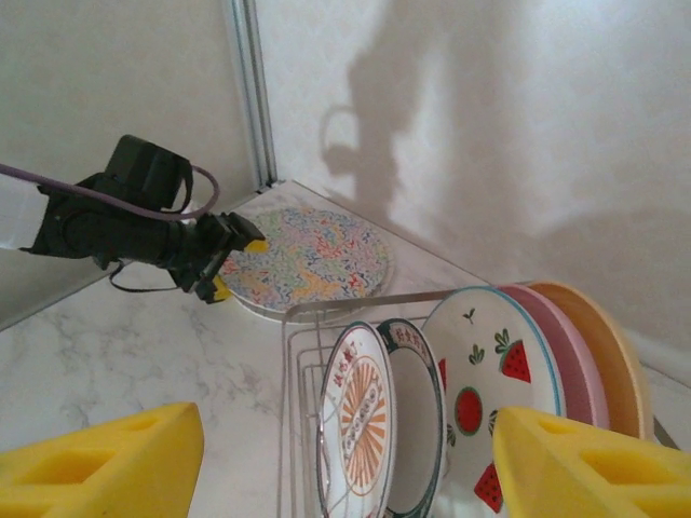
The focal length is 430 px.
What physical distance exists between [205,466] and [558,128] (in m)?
0.506

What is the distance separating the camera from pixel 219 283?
566mm

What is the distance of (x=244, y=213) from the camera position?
765 mm

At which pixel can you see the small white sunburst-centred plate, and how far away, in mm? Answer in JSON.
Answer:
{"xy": [356, 414], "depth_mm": 374}

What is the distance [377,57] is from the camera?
55.7 centimetres

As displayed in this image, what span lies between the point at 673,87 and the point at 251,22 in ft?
1.959

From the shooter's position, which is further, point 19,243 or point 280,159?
point 280,159

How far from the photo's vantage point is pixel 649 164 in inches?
15.81

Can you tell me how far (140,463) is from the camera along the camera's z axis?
0.068 metres

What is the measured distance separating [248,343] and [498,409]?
1.064ft

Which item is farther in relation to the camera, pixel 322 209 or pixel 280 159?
pixel 280 159

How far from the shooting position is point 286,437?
1.487 ft

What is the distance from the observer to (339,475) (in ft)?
1.260

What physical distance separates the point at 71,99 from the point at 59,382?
0.375 m

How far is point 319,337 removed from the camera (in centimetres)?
53.6

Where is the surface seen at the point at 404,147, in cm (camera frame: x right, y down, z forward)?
(8.4, -16.4, 60.3)

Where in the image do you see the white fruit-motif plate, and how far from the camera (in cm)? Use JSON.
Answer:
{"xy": [486, 367], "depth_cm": 35.8}

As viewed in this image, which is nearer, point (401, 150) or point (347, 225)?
point (401, 150)

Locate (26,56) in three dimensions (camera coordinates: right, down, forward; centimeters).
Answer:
(-39.3, -25.4, 51.9)
